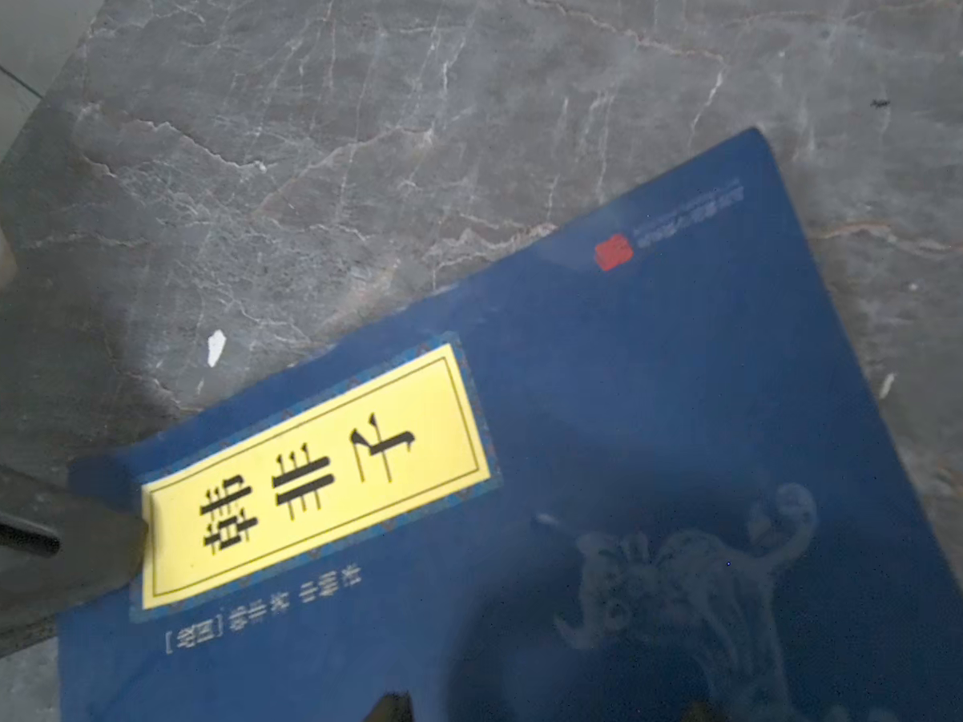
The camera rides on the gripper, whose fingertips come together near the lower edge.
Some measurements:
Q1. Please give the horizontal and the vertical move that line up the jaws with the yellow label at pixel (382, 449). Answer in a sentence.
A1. Move 0.042 m left and 0.021 m up to align with the yellow label.

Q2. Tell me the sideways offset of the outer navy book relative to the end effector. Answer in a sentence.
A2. It's 0.026 m right.

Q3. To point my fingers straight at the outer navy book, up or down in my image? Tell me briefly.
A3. Direction: up.

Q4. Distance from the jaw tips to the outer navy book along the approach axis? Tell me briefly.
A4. 0.023 m or so.

